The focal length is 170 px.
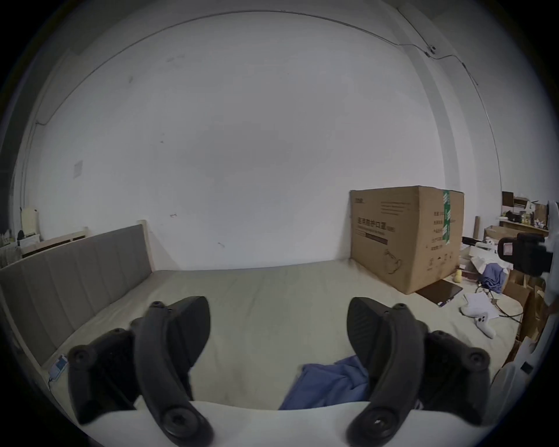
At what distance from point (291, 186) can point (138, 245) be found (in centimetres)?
112.5

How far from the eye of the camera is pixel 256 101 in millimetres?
948

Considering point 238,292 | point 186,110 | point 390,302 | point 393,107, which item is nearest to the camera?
point 390,302

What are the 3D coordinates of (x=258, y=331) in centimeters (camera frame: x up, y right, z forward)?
(-36.6, -7.1, 48.3)

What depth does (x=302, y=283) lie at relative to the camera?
826 mm

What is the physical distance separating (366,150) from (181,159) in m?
1.351

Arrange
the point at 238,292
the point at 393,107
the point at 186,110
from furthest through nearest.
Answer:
the point at 393,107 → the point at 186,110 → the point at 238,292

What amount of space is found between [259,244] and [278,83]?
119.7cm

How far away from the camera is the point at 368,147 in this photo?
3.543 feet

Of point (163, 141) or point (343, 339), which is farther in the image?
point (163, 141)

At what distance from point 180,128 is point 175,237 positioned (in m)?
0.772

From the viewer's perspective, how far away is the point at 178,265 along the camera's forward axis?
1.036 m

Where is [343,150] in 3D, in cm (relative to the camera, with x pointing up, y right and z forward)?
(53.2, 46.4, 106.8)

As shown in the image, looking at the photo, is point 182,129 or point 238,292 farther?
point 182,129

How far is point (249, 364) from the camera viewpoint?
13.47 inches

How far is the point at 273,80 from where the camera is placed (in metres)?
0.934

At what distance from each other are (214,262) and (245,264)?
0.223m

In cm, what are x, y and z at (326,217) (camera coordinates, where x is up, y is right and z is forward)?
(4.6, 32.2, 112.0)

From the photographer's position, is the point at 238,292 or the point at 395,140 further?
the point at 395,140

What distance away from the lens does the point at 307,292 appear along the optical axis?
0.727 m

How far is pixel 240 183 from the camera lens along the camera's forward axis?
1.021m

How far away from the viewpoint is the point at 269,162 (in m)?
1.024

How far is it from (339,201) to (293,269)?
56.9 centimetres
